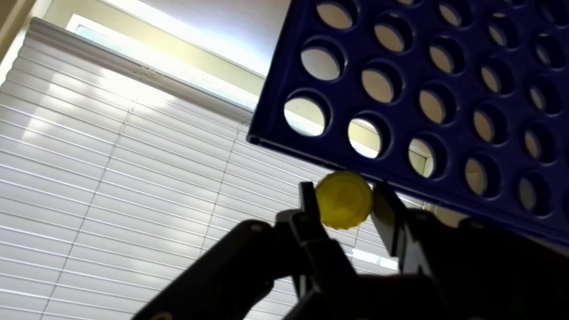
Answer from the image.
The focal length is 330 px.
Q1. Is distance camera to point <312, 123> smaller than 100 centimetres?
A1. yes

Q2. Say whether point <49, 72> is located less than 100 centimetres from the camera that shot this.
A2. yes

Q3. Depth of point <506, 158> from the viewer?
A3. 16.3 centimetres

Q4. I need to know if point <14, 130> is closer than 100 centimetres to the camera.
A4. yes

